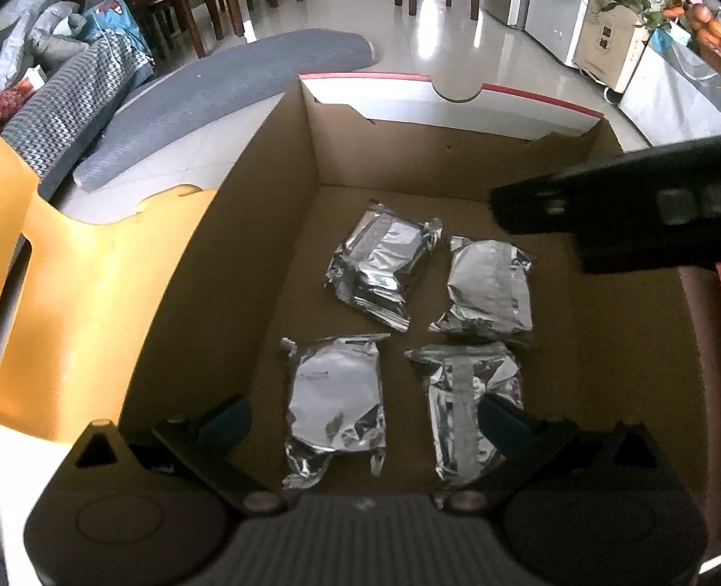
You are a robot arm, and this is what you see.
estimated 3D distance, pixel (169, 163) to pixel (286, 277):
78.1 centimeters
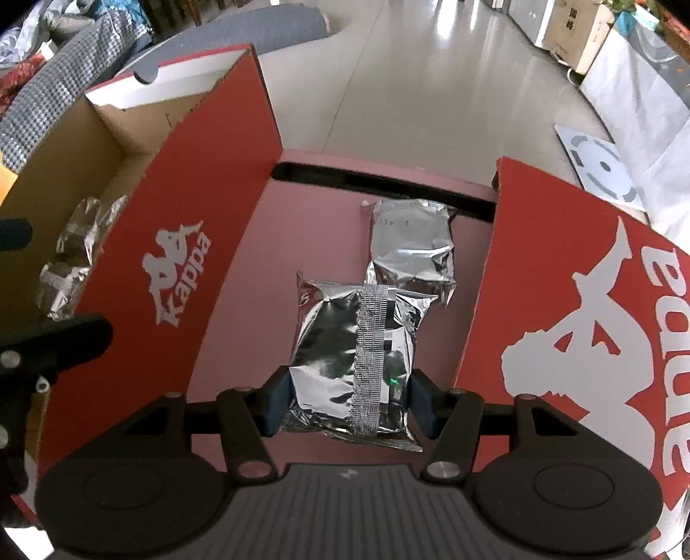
estimated 3D distance, pixel (274, 255) to pixel (285, 129):
58.0 centimeters
